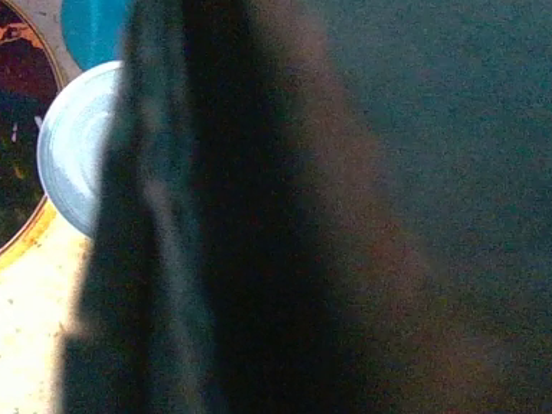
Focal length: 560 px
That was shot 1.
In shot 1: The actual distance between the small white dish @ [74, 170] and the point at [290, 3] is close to 4.1in.
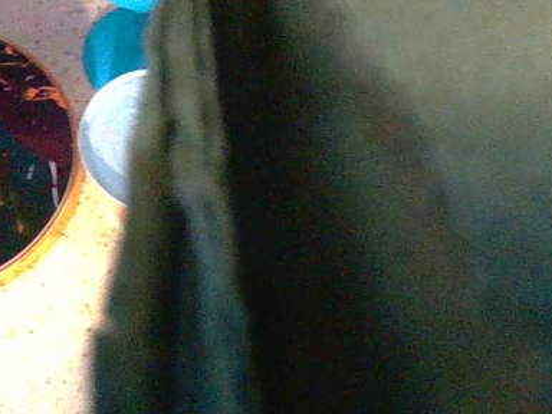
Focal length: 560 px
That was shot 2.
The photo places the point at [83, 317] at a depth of 11.7in.
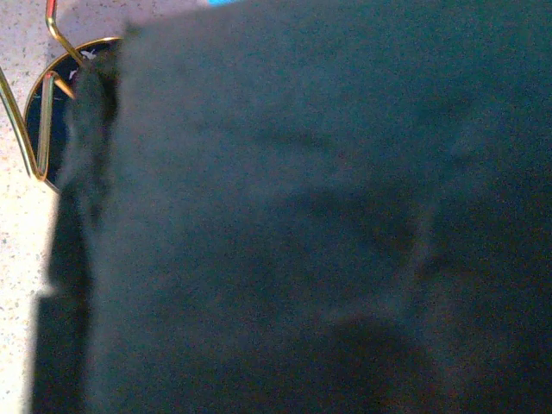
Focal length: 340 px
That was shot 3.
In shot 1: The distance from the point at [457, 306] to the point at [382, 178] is 2.1in.
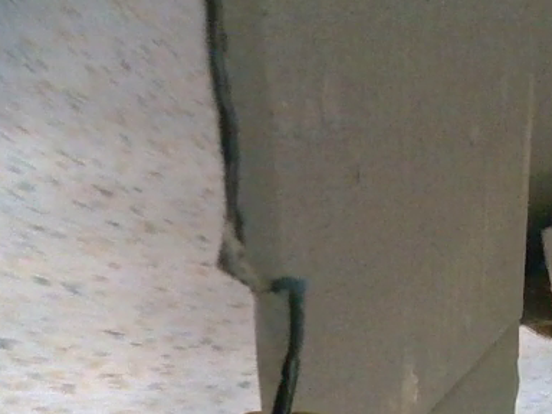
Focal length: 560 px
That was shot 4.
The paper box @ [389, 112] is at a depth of 7.9in.
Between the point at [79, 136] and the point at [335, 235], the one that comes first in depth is the point at [335, 235].
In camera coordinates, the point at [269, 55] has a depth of 7.2in.
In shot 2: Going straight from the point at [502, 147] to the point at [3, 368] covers 10.1in.
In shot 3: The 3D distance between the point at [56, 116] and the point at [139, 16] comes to 5.0in.
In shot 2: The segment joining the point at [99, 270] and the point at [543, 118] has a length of 9.0in.
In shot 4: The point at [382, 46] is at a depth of 7.9in.
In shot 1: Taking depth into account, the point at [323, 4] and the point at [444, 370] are 5.6in apart.
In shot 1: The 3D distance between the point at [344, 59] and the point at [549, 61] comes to 3.2in.
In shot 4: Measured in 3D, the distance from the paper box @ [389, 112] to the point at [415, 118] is 0.5in.
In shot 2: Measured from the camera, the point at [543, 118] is 8.1in away.
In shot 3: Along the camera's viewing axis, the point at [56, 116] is 10.9in out.
